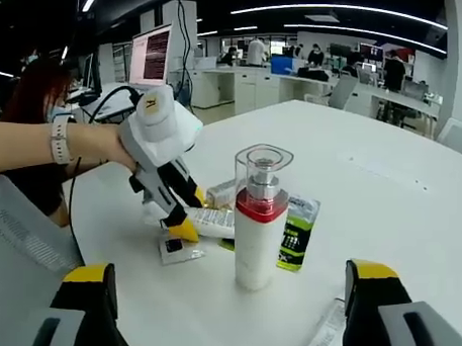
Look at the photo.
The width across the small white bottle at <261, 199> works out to 4.4 cm.
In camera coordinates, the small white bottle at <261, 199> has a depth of 16.5 cm.
